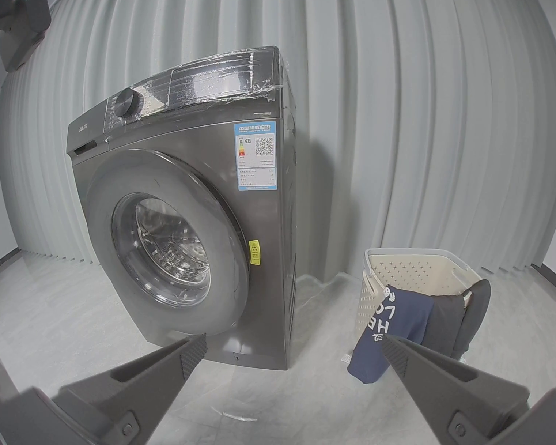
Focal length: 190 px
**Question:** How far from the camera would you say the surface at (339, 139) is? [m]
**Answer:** I'd say 0.724 m.

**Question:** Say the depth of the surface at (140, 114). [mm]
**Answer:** It's 290 mm away.

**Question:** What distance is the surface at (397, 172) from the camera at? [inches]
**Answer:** It's roughly 31.6 in from the lens.

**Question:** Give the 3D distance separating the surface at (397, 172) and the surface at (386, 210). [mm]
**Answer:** Around 196 mm.

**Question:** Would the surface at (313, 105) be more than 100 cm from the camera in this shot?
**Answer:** no

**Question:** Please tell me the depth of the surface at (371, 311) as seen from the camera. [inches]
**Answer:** The surface at (371, 311) sits about 19.8 in away.

